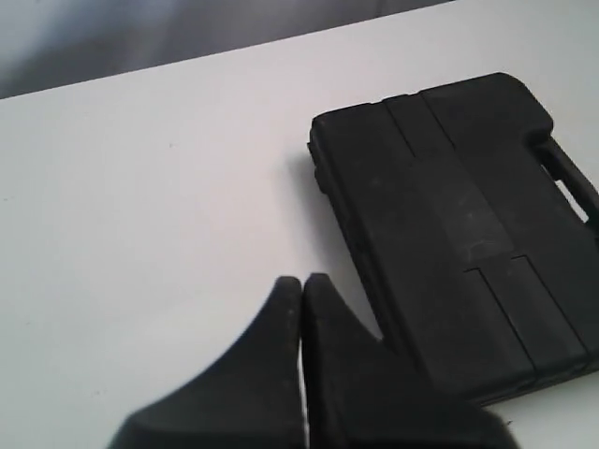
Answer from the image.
Is point (232, 140) further away from the camera than point (111, 343)?
Answer: Yes
Range to point (214, 184), in cm? A rough figure will do.
Answer: Approx. 46 centimeters
How far into the scene is point (536, 266), counting from the camera, in cm? A rough figure will do.
Answer: Approx. 34 centimeters
Where along the depth axis is point (174, 358), counting from the camera, in cm? A rough figure will do.
Answer: Approx. 37 centimeters
Is the distance from the camera to point (254, 296) greater than the distance to point (260, 320)?
Answer: Yes
